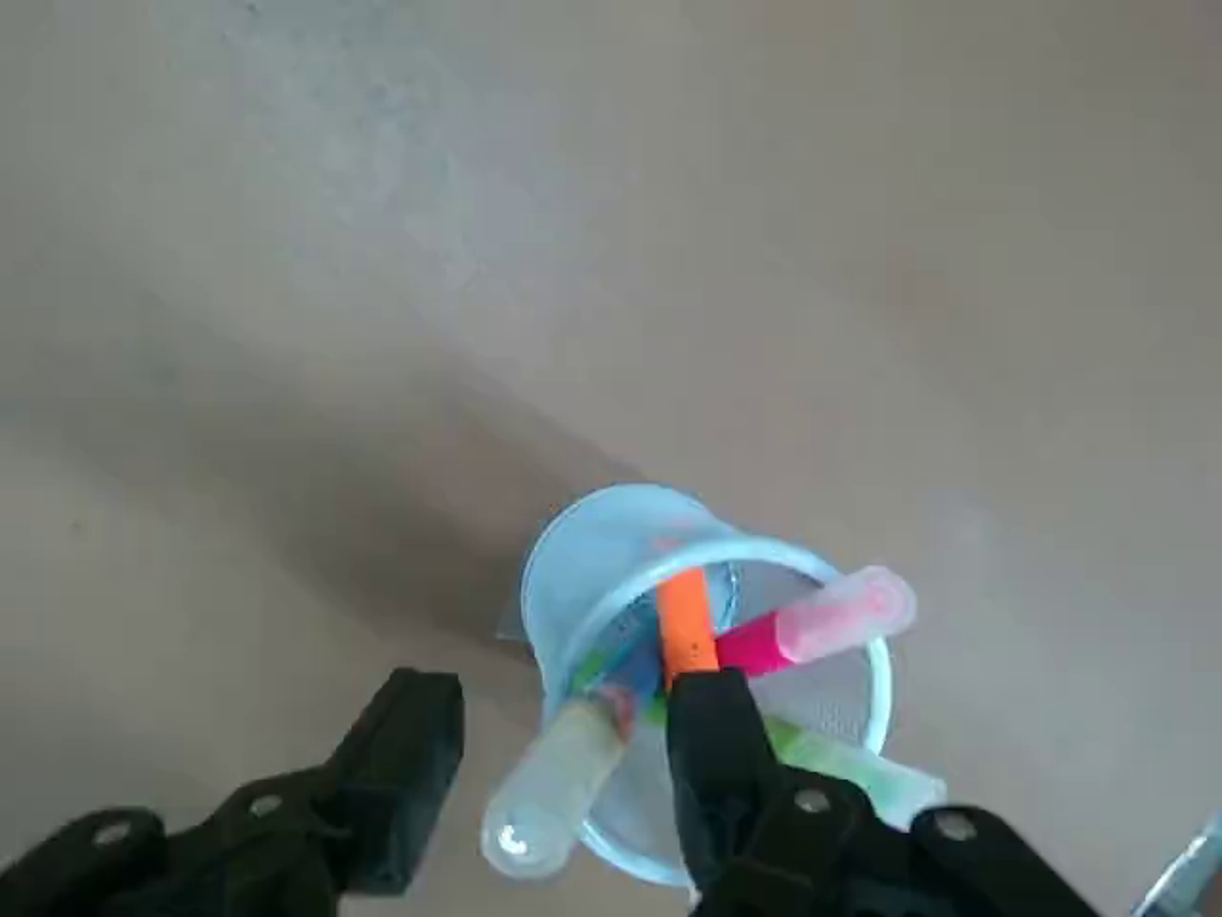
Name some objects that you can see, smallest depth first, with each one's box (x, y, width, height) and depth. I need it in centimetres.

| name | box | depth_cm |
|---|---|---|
| pink marker | [716, 565, 200, 111] | 15.5 |
| light blue cup | [521, 483, 371, 403] | 22.2 |

